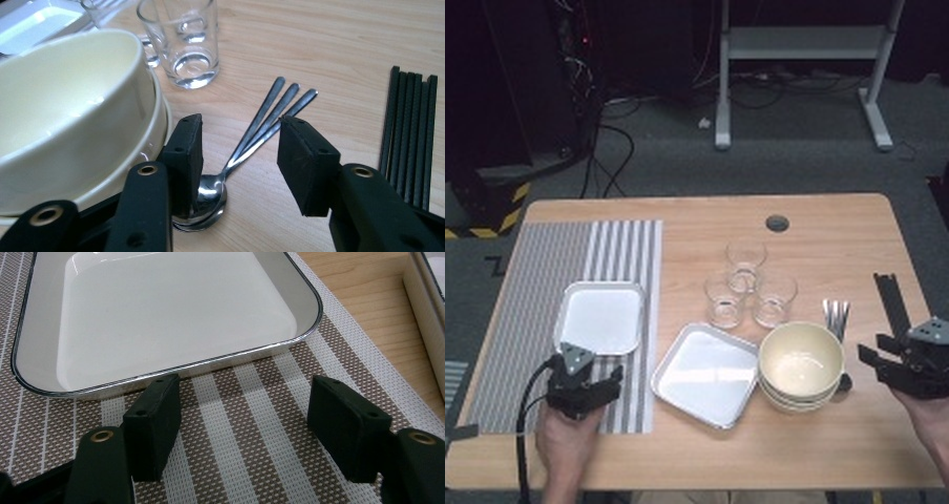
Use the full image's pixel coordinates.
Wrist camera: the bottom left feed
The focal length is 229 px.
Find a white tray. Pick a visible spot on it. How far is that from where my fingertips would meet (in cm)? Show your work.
Where the fingertips would meet: pixel (242, 394), depth ≈ 11.4 cm
White tray: pixel (174, 315), depth ≈ 14.0 cm
Forward = object depth - fingertip depth = 14.0 - 11.4 = 2.6 cm
Right of the fingertips ≈ -4.0 cm
Down from the fingertips ≈ -4.6 cm
Distance = √(forward² + right² + down²) = √(2.6² + (-4.0)² + (-4.6)²) = 6.6 cm
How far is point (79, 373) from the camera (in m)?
0.119
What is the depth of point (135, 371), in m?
0.119
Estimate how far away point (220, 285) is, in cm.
15.4
